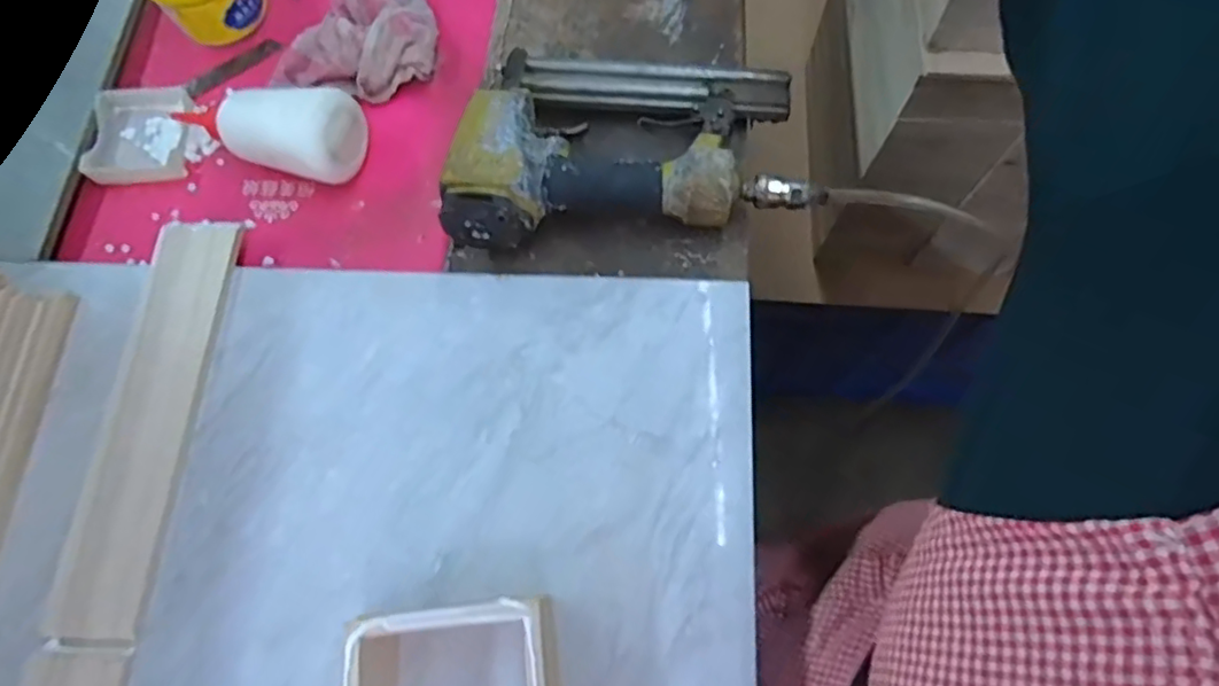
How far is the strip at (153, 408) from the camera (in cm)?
44.2
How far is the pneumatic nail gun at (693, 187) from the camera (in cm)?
47.2
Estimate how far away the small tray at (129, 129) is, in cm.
53.6
